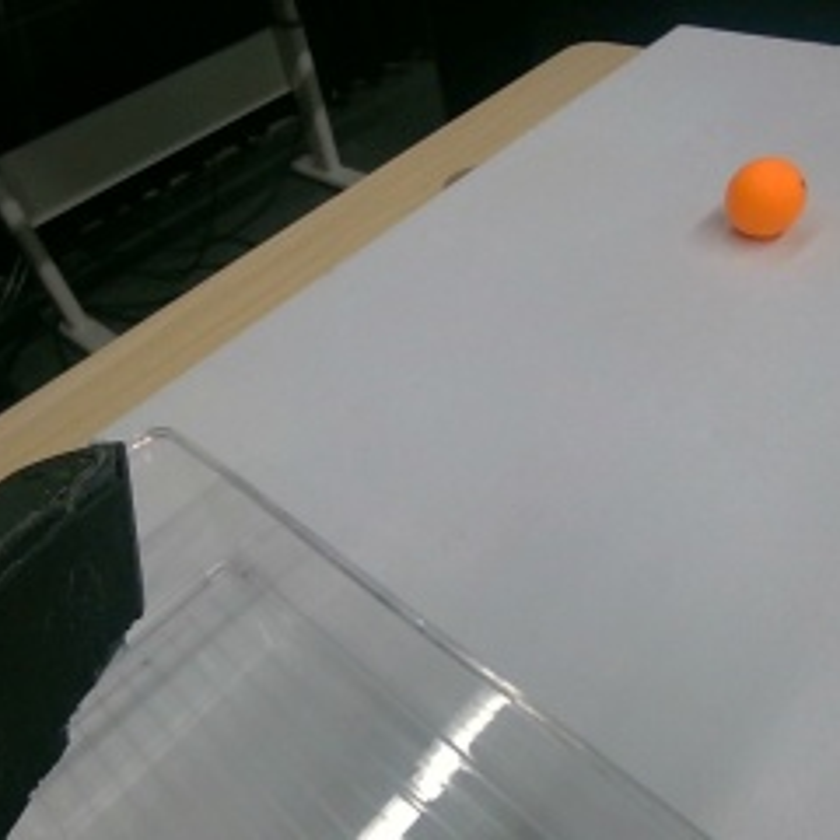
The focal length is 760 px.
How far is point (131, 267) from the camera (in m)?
1.830
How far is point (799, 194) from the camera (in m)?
0.392
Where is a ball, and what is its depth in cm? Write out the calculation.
Pixel: (768, 197)
Opposite edges: (766, 155), (766, 239)
Size in the image = 239 - 155 = 84 px
Real size ≈ 4.4 cm
Depth = focal length × real size / size in the image = 760 × 4.4 / 84 = 39.8 cm
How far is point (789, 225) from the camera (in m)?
0.402
